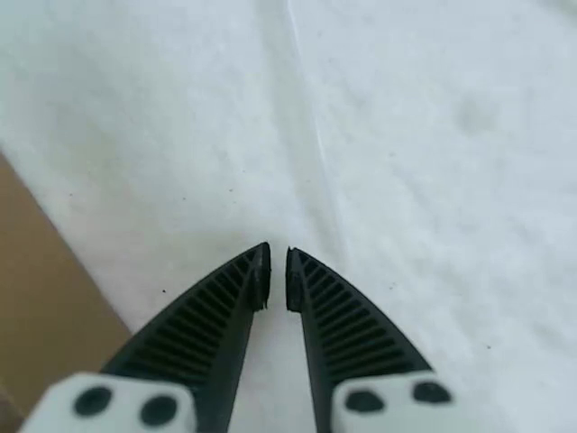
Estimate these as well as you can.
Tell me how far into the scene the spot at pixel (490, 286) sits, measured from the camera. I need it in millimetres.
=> 131 millimetres.
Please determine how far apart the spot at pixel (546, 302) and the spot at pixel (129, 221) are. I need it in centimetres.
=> 14.1 centimetres.
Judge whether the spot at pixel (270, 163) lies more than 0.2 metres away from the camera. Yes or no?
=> No.
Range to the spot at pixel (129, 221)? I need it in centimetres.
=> 14.7 centimetres.
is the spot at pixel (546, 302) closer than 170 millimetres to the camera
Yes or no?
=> Yes.
